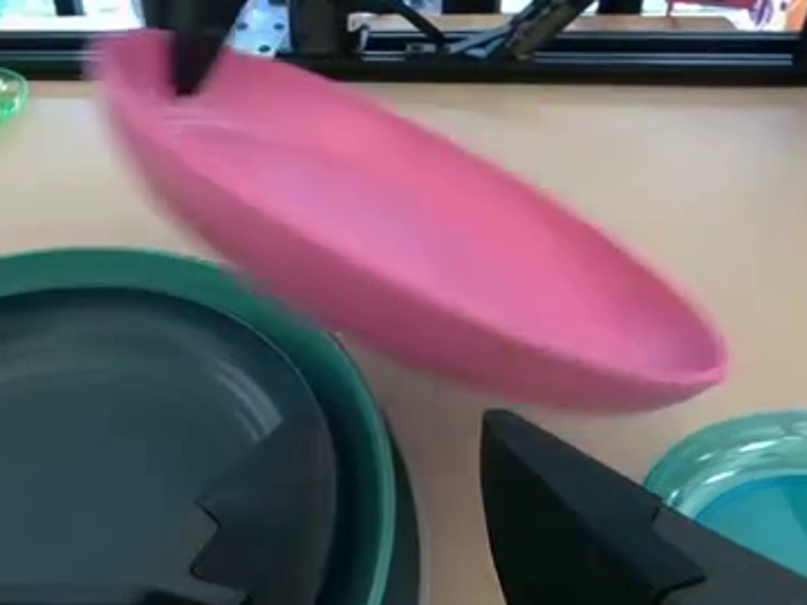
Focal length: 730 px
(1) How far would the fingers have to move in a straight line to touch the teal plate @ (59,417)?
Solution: 190 mm
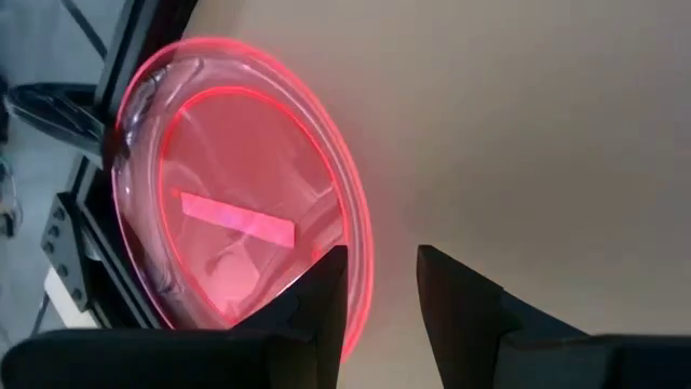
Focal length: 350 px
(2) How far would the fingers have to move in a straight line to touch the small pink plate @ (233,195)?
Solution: 86 mm
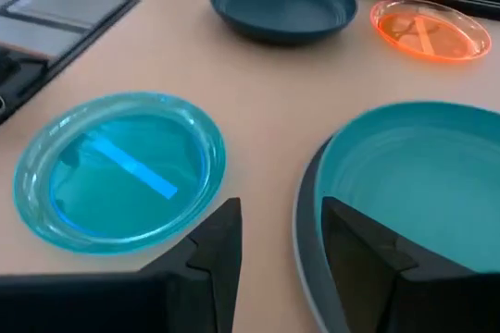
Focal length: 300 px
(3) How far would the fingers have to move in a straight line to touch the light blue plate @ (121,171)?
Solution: 176 mm
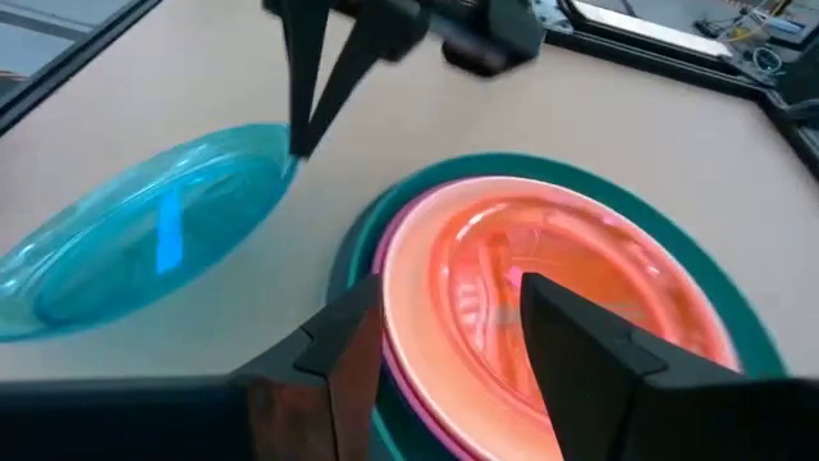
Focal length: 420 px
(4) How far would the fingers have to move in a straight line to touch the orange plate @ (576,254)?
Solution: 176 mm
